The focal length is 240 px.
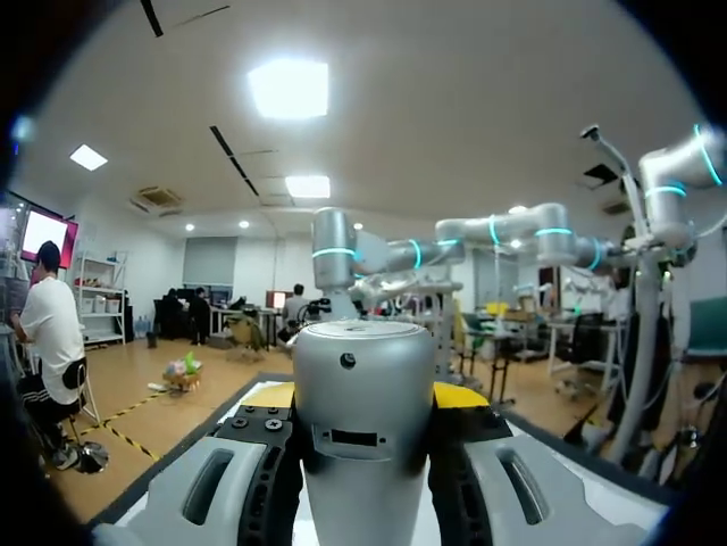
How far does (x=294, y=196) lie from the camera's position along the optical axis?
135.42 inches

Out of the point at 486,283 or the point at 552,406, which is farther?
the point at 486,283

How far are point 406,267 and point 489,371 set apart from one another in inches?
122.13

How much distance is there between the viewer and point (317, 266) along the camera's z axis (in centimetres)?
53.8

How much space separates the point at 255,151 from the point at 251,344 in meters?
2.730

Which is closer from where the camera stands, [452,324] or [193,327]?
[452,324]

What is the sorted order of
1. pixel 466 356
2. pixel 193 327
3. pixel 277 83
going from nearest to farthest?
pixel 277 83 → pixel 466 356 → pixel 193 327

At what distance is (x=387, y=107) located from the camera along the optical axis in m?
1.692

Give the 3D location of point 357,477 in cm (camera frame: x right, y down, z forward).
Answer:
(-0.4, 6.7, 6.3)

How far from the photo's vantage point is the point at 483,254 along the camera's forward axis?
465.7cm

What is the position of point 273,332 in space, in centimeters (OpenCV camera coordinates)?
(-200.5, 106.5, 466.0)

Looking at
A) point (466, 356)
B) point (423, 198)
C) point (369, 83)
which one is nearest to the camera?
point (369, 83)

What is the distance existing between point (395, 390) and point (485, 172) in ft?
10.502

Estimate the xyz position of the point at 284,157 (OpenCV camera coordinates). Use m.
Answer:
(-0.992, -1.447, 2.424)

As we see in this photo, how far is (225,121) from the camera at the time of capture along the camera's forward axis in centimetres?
159.4

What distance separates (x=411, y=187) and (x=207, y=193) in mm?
3177

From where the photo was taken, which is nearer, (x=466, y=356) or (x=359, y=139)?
(x=359, y=139)

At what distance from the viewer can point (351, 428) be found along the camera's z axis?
0.067 m

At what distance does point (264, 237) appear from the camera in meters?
4.929

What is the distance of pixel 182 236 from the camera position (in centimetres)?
456.2

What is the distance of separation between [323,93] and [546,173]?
274.0cm

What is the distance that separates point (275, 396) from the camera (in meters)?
0.087

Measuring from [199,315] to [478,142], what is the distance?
5.567 m
